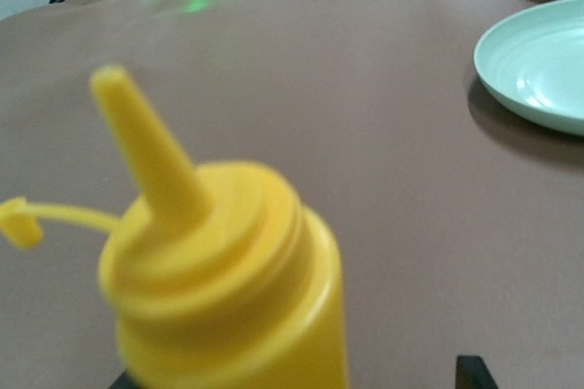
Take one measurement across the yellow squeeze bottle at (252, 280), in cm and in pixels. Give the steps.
Physical span ≈ 4.2 cm
Edge pixels: (117, 329), (338, 250)
Span in the image = √((338 - 117)² + (329 - 250)²) = 235 px
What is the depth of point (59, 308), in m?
0.293
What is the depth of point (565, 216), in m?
0.276
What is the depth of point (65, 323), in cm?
28.3
